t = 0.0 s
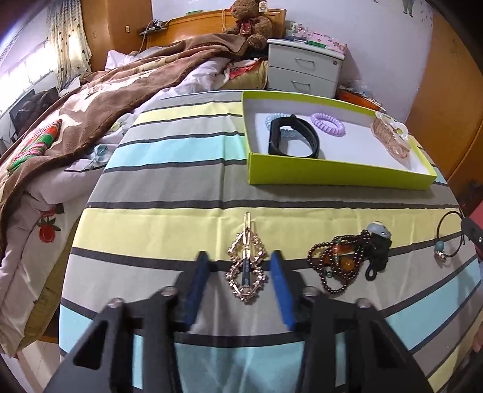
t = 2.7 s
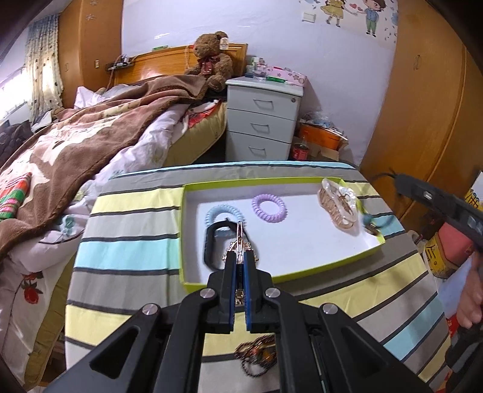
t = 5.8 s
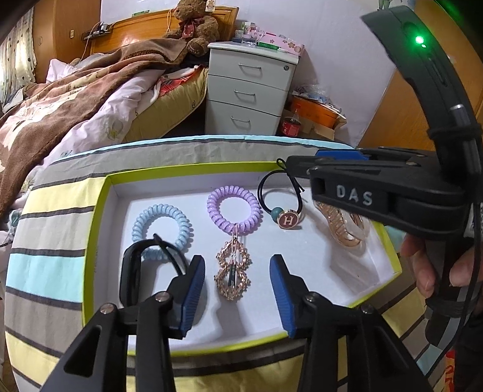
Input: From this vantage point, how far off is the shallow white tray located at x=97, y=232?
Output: approx. 12.2 centimeters
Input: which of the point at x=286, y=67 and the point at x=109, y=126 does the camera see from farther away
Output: the point at x=286, y=67
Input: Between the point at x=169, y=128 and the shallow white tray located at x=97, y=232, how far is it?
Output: approx. 70.4 centimeters
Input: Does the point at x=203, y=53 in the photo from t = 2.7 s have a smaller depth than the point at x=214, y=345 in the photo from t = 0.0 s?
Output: no
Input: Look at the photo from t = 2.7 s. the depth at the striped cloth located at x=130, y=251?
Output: approx. 21.0 centimeters
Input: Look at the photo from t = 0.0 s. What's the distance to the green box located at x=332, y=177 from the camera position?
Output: approx. 15.3 centimeters
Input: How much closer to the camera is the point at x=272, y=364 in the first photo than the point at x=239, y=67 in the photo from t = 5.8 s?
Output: 64.1 centimeters
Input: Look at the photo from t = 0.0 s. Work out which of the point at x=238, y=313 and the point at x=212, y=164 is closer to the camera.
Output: the point at x=238, y=313
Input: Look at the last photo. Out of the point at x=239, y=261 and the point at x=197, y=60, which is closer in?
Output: the point at x=239, y=261
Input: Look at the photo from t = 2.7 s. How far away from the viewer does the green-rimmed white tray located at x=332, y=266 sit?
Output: approx. 19.8 centimeters
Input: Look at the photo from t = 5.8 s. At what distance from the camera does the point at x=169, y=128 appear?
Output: approx. 72.7 centimeters
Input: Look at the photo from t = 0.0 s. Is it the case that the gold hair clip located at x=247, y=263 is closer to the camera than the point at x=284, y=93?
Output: yes
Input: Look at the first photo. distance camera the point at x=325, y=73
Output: approx. 67.7 centimeters
